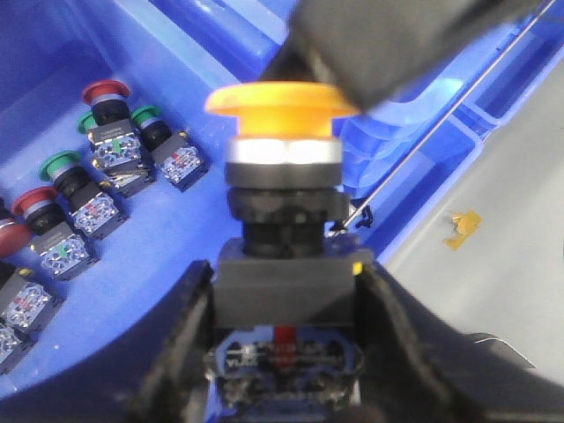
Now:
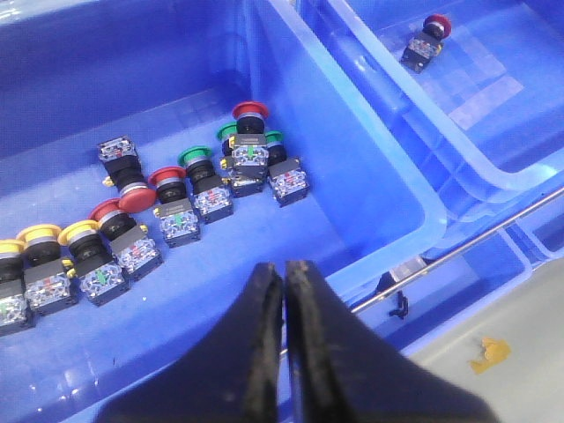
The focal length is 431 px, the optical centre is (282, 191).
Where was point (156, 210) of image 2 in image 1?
[32, 247]
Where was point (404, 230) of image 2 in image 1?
hidden
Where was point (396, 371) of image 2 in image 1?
on the gripper
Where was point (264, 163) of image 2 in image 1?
[139, 154]
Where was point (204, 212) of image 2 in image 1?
[89, 232]
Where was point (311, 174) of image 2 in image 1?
[204, 144]
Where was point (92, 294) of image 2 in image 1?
out of view
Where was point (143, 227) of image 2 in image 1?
[24, 272]
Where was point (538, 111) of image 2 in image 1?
out of view
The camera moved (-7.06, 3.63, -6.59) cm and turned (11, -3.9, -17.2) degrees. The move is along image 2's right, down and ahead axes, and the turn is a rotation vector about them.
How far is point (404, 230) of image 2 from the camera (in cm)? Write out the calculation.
Match in image 1: hidden, so can't triangulate
Depth ≈ 33.3 cm
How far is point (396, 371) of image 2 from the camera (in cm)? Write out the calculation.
Match in image 1: it moves with the camera, so can't triangulate
Depth ≈ 6.8 cm
